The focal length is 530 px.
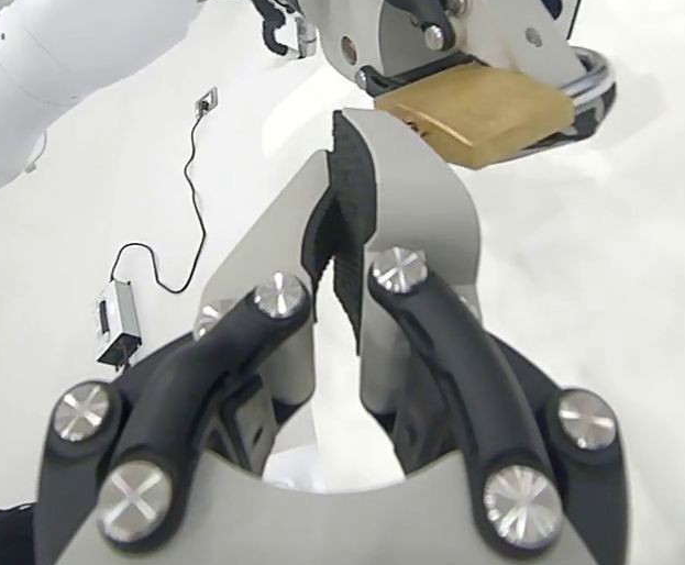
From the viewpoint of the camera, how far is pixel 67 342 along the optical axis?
2059mm

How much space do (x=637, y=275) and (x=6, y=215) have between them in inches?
136.17

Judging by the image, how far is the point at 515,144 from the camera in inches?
5.00

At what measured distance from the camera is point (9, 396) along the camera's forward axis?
217.9cm

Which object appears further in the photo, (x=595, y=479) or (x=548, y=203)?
(x=548, y=203)

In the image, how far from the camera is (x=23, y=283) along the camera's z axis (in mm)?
2495

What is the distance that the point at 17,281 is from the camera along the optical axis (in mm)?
2547

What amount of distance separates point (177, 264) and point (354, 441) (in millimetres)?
1580

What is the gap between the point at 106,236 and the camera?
2197 mm

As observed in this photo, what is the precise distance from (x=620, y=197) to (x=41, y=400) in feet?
7.261

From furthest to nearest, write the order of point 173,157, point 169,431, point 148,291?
point 173,157 → point 148,291 → point 169,431

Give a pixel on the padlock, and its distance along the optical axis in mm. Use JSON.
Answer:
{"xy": [483, 115], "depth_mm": 129}

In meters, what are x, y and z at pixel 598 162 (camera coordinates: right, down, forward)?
(0.159, -0.073, 0.317)

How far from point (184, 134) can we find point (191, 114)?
10.5 centimetres

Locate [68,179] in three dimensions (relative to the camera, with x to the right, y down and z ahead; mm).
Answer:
(-1421, -518, 2638)

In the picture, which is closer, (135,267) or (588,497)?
(588,497)

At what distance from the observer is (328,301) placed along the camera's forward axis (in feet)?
1.387

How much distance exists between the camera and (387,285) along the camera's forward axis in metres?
0.088
